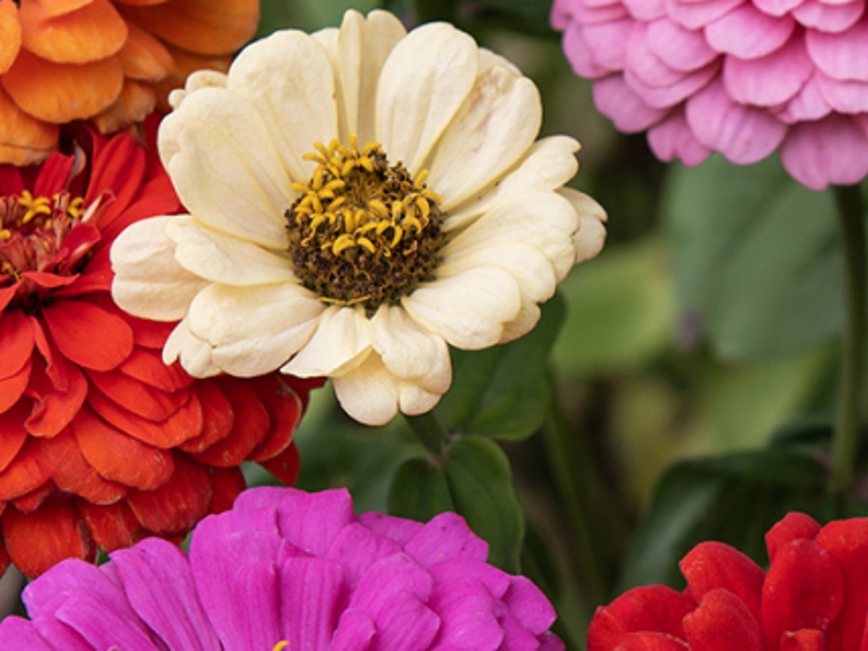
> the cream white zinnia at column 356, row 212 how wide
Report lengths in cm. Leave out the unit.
6.3
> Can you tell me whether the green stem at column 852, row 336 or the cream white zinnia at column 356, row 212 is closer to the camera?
cream white zinnia
